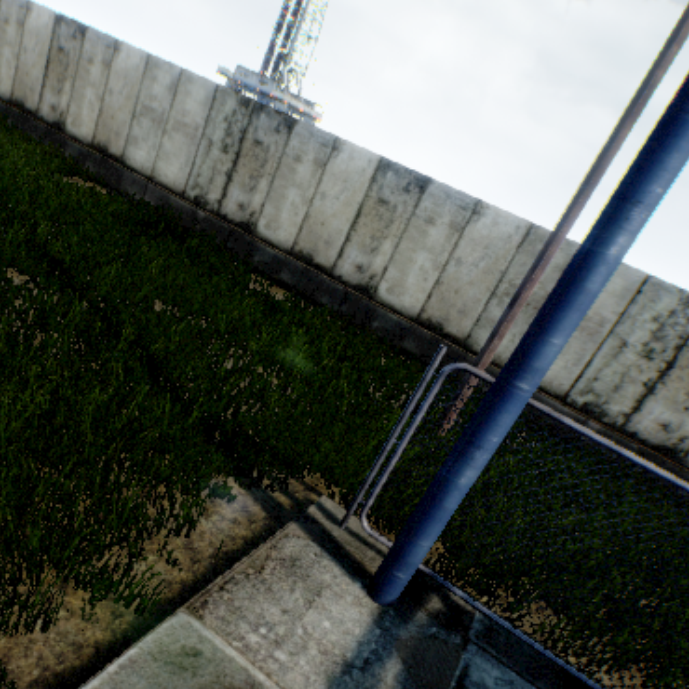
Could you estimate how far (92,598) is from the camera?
402cm

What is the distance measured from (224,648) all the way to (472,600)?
9.01 ft

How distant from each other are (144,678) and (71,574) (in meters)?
1.04

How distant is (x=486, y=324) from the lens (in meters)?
14.0

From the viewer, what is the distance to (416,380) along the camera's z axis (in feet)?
42.0

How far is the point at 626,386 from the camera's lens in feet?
42.9

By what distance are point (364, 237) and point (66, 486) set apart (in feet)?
36.3

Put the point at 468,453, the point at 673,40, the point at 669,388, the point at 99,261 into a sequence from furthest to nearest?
the point at 669,388 → the point at 99,261 → the point at 673,40 → the point at 468,453

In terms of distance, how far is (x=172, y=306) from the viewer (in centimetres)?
1057

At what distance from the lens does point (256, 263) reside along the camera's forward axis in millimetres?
15927

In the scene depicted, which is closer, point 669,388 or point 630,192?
point 630,192

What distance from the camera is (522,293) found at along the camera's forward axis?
9.40 metres

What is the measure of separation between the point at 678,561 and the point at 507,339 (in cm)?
577

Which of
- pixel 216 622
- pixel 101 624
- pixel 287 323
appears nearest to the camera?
pixel 101 624

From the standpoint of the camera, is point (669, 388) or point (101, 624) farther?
point (669, 388)

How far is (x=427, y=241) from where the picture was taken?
14.3 m

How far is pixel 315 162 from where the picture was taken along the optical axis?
15106 millimetres

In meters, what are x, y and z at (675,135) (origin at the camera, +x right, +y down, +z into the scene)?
(2.05, -1.28, 4.29)

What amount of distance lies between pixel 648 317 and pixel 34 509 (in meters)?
12.1

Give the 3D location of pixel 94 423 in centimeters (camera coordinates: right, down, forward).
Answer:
(-265, 84, 595)

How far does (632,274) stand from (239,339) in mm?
7987

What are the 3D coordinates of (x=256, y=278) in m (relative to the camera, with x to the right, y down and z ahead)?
(-2.23, -1.56, 14.75)

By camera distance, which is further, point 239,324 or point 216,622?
point 239,324
